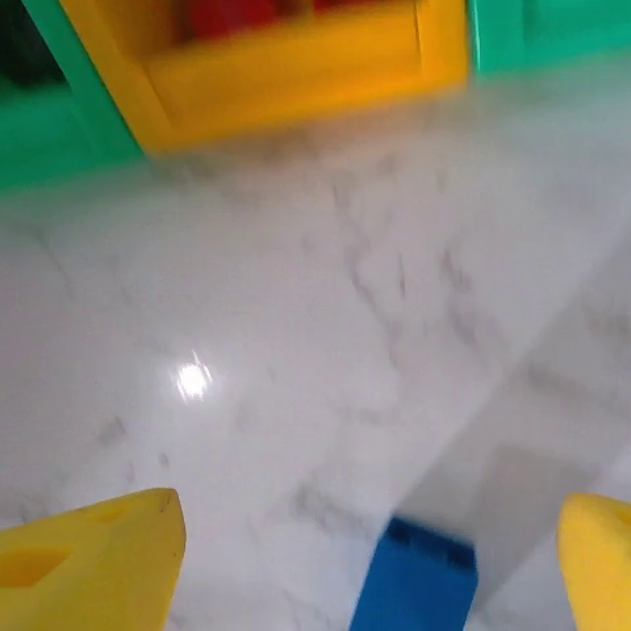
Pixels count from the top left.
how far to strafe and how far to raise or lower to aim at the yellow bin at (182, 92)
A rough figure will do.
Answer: Left: 3 in / up: 3 in.
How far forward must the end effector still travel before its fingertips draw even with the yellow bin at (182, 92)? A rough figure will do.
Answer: ~5 in.
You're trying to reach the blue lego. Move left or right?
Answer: Right.
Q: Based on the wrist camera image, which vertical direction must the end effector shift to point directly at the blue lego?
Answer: Down.
